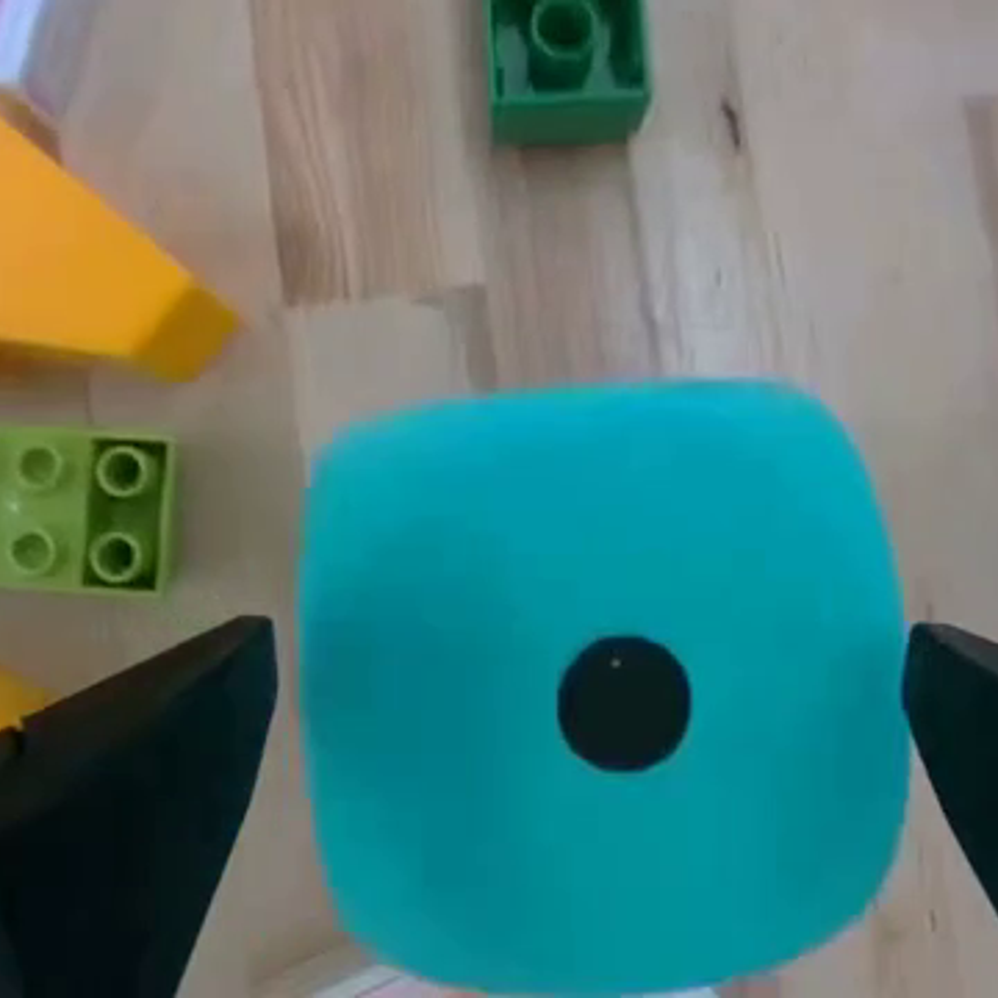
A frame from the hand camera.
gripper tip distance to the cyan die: 5 mm
